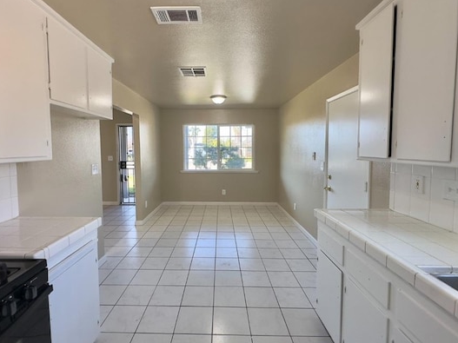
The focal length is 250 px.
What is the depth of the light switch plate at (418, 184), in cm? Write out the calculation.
Opposite edges: (418, 175), (418, 193)
Actual span ≈ 12.6 cm
Span in the image = 193 − 175 = 18 px
Distance = focal length × actual span / span in the image = 250 × 12.6 / 18 = 175.0 cm
